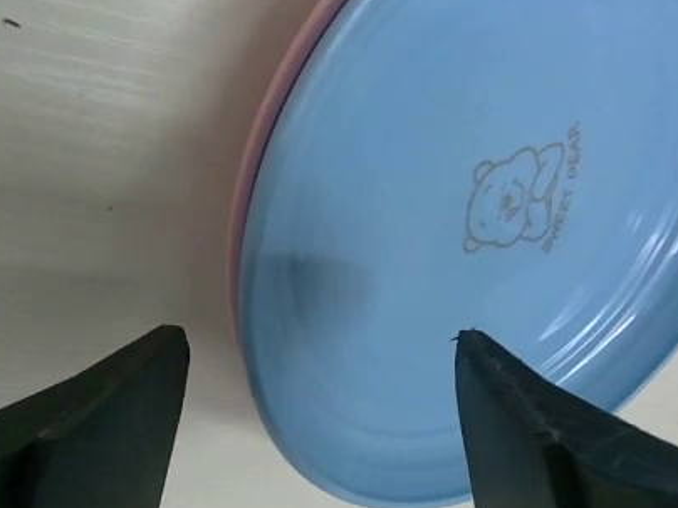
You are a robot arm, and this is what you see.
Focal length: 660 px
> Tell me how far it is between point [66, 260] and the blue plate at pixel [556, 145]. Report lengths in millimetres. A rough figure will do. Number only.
145
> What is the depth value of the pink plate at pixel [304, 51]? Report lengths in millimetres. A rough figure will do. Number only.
131
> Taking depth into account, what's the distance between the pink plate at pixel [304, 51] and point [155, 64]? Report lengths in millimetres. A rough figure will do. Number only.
38
